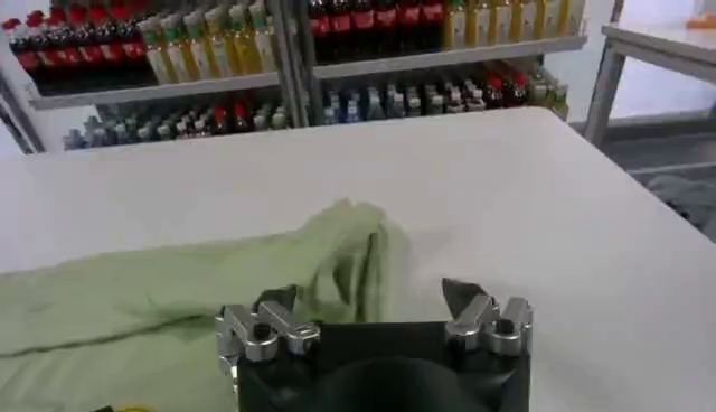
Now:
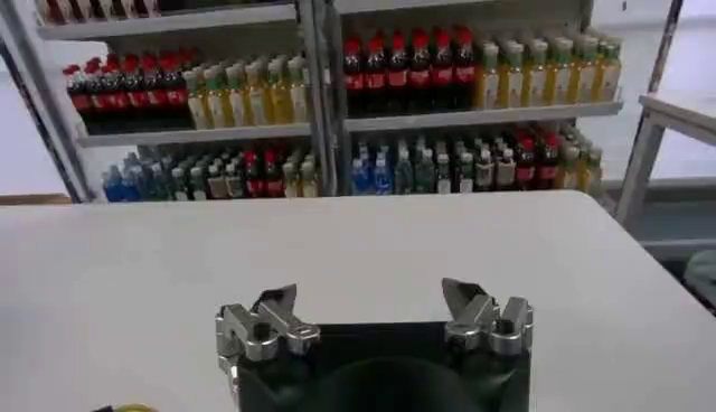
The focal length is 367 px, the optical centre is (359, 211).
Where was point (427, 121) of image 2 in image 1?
[397, 64]
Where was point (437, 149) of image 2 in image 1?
[409, 93]
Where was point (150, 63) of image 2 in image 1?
[100, 13]
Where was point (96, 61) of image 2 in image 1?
[38, 13]
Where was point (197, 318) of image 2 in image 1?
[178, 236]
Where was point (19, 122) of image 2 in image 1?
out of view
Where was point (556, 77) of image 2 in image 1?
[522, 12]
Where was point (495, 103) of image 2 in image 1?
[463, 42]
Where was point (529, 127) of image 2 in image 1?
[498, 67]
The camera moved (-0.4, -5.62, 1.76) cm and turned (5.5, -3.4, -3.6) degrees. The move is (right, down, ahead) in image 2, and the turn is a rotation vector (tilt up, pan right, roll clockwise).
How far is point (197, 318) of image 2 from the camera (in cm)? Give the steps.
In image 1: (178, 236)
Lens distortion: small
Corrected for the turn = (178, 236) rotated by (-5.5, 3.4, 3.6) degrees = (200, 260)
Parallax in y = 260 − 318 = -58 px
Pixels from centre = 260 − 211 = 49 px
Depth = (focal length × move down − pixels from centre × move ahead) ÷ parallax = (367 × (-5.62) − 49 × 1.76) ÷ (-58) = (-2062.54 − 86.24) ÷ (-58) = -2148.78 ÷ (-58) = 37.0 cm
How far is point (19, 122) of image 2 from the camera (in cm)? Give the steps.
In image 1: out of view, so can't triangulate
Estimated depth ≈ 197.6 cm
